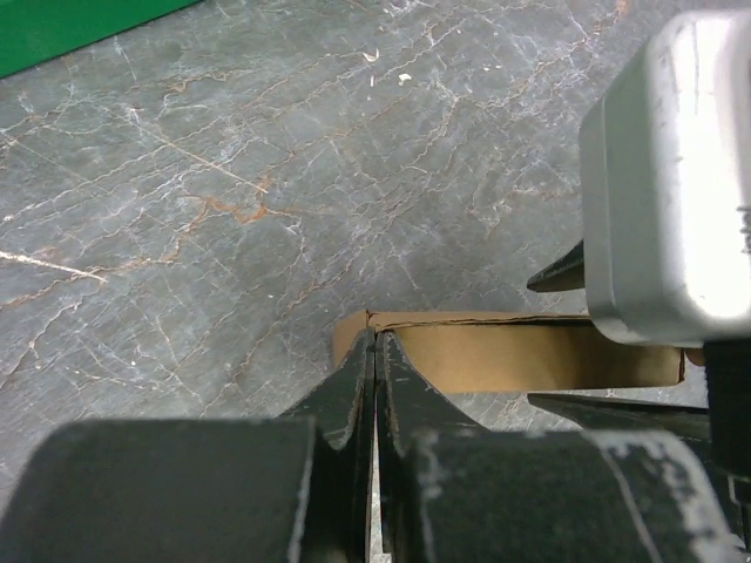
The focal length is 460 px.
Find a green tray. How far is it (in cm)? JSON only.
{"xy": [40, 29], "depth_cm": 20.9}
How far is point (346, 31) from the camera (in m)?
0.29
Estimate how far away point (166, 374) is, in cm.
21.0
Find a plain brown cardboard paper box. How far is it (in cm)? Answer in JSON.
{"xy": [465, 352], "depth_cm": 16.2}
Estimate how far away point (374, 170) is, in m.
0.27
